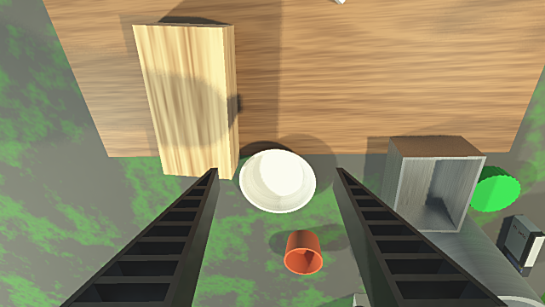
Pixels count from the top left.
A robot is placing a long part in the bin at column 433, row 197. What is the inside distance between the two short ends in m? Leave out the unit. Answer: 0.073
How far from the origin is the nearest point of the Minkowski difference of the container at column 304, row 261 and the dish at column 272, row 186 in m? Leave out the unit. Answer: 0.041
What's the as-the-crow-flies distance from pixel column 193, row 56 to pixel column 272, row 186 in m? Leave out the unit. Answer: 0.144
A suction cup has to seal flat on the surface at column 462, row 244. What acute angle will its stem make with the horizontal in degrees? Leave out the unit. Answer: 1
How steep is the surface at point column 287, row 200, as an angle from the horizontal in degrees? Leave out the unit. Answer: 59
